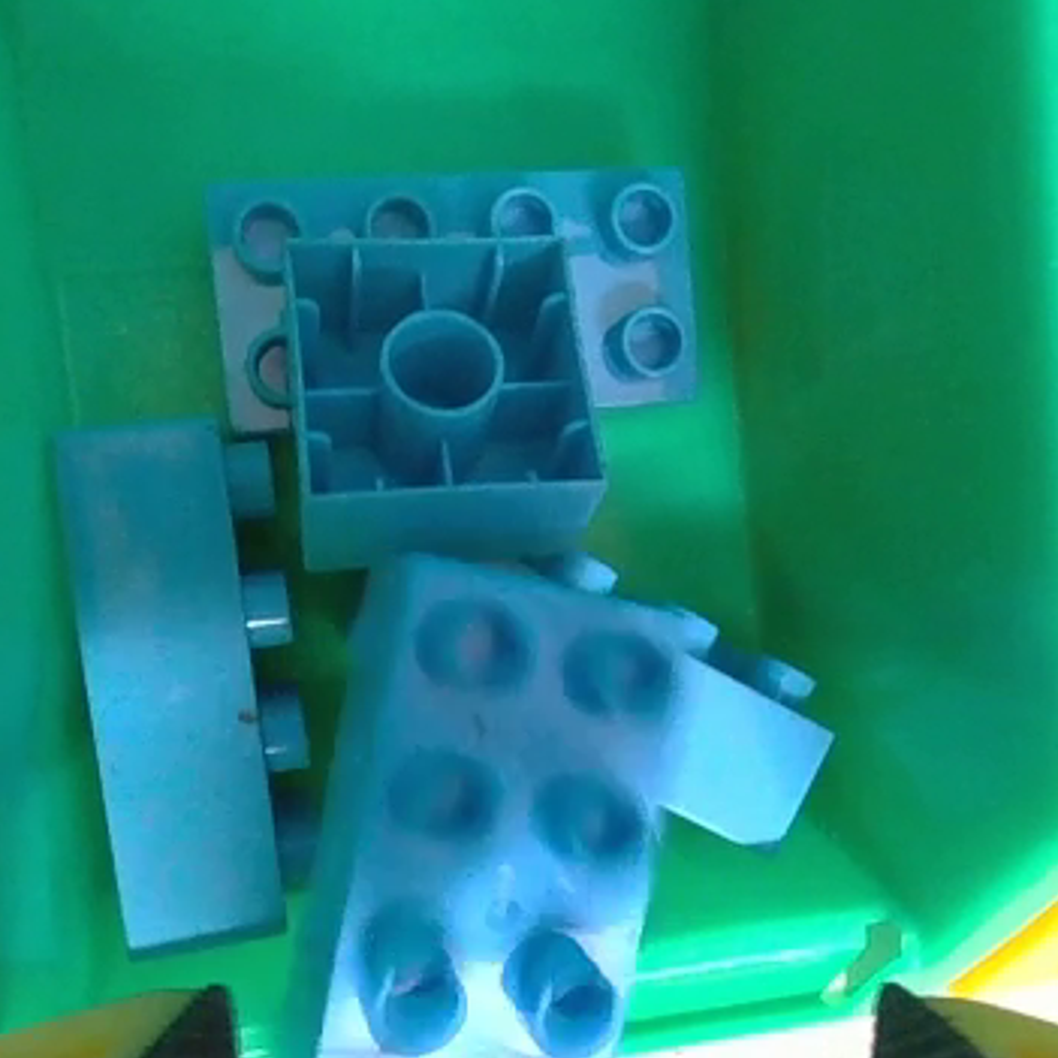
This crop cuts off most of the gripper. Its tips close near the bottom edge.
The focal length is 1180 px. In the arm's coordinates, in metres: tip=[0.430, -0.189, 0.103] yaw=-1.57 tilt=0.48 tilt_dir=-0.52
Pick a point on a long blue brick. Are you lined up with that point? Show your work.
Long blue brick: at (495, 881)
Going straight down, the gripper lands at: (488, 942)
Gap right in the picture: about 0.000 m
Gap up in the picture: about 0.006 m
Picture right, in the arm's axes = (cos(yaw), sin(yaw)) = (cos(-1.57), sin(-1.57)) = (0.001, -1.000)
Picture up, in the arm's axes = (-sin(yaw), cos(yaw)) = (1.000, 0.001)
Move = gap right * picture right + gap up * picture up = 0.000 * (0.001, -1.000) + 0.006 * (1.000, 0.001) = (0.006, 0.000) m
Goal = tip + move = (0.430, -0.189) + (0.006, 0.000) = (0.436, -0.189) m
Length of the move = sqrt(0.006^2 + 0.000^2) = 0.006 m
Lined up (within 0.02 m)? 0.006 < 0.02, so yes
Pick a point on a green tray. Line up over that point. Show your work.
Green tray: at (902, 354)
Going straight down, the gripper lands at: (488, 942)
Gap right in the picture: about 0.052 m
Gap up in the picture: about 0.063 m
Picture right, in the arm's axes = (cos(yaw), sin(yaw)) = (cos(-1.57), sin(-1.57)) = (0.001, -1.000)
Picture up, in the arm's axes = (-sin(yaw), cos(yaw)) = (1.000, 0.001)
Move = gap right * picture right + gap up * picture up = 0.052 * (0.001, -1.000) + 0.063 * (1.000, 0.001) = (0.063, -0.052) m
Goal = tip + move = (0.430, -0.189) + (0.063, -0.052) = (0.493, -0.241) m
Length of the move = sqrt(0.063^2 + (-0.052)^2) = 0.082 m
Lined up before moving (within 0.02 m)? 0.082 >= 0.02, so no
